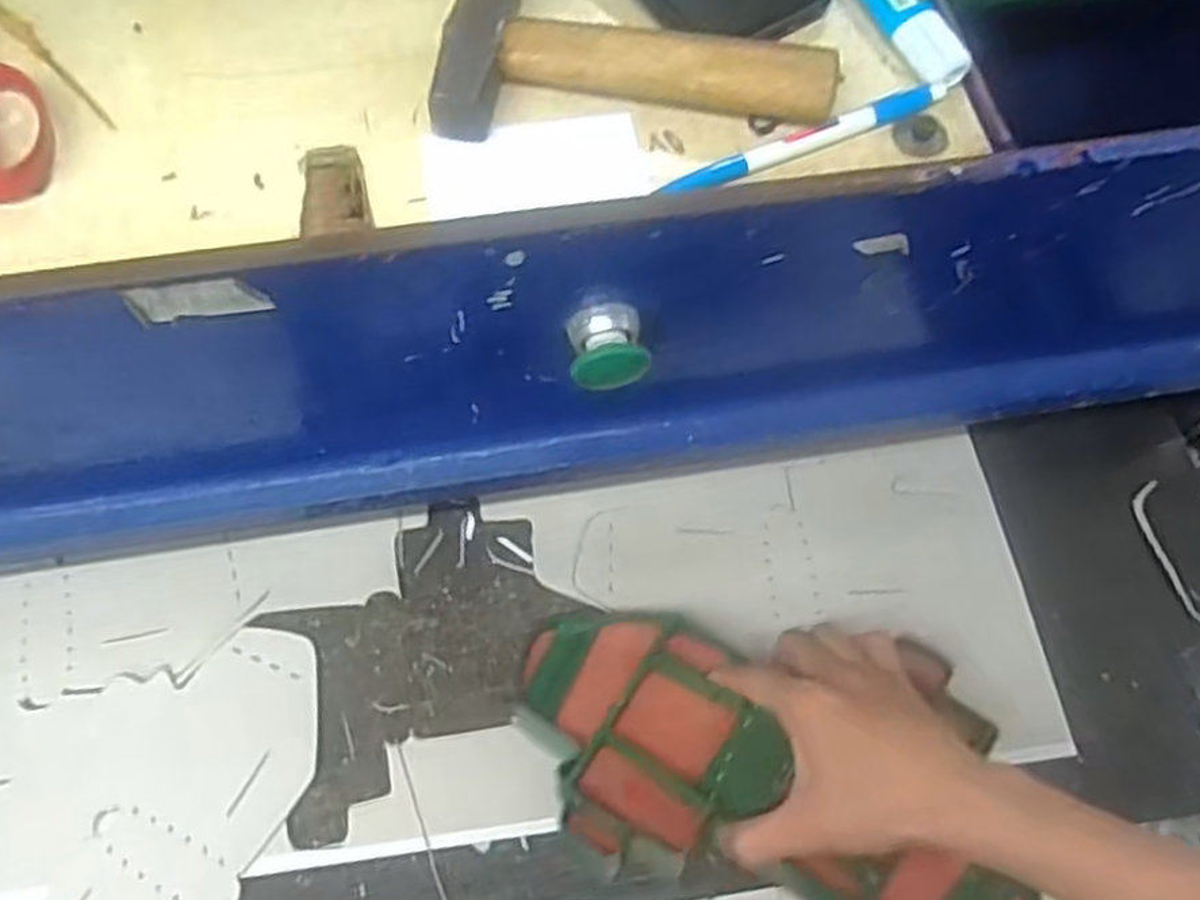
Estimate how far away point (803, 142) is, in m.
0.381
